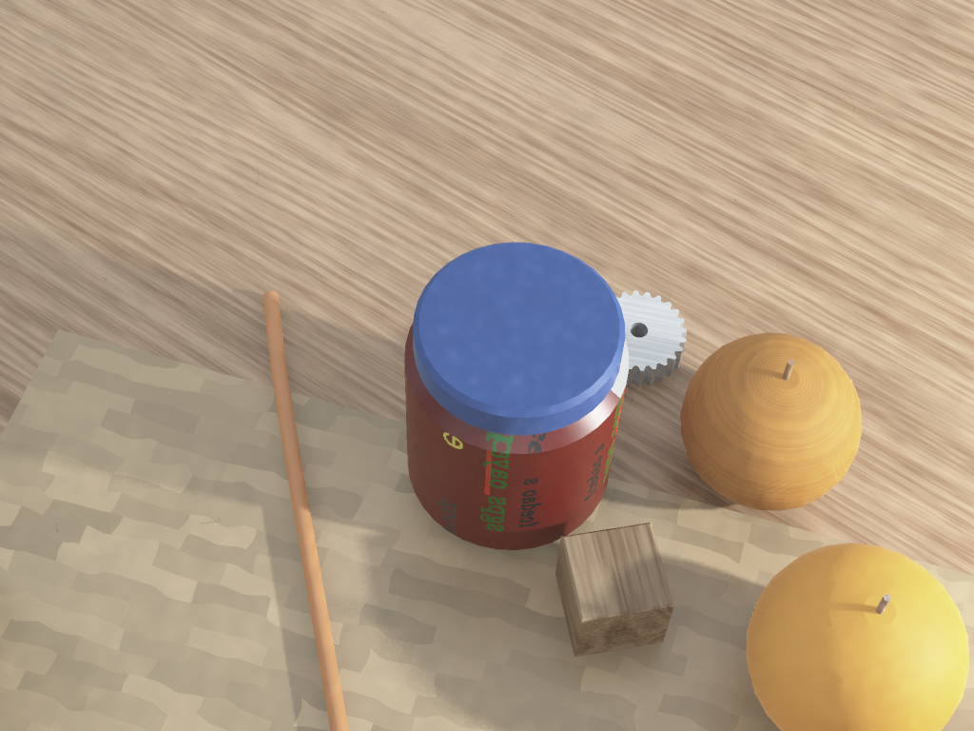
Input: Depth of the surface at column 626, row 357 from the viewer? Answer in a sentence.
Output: The camera is 543 mm from the surface at column 626, row 357.
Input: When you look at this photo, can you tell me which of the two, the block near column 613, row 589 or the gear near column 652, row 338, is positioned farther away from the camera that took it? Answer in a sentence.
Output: I think the gear.
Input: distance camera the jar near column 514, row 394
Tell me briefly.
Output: Looks like 511 mm.
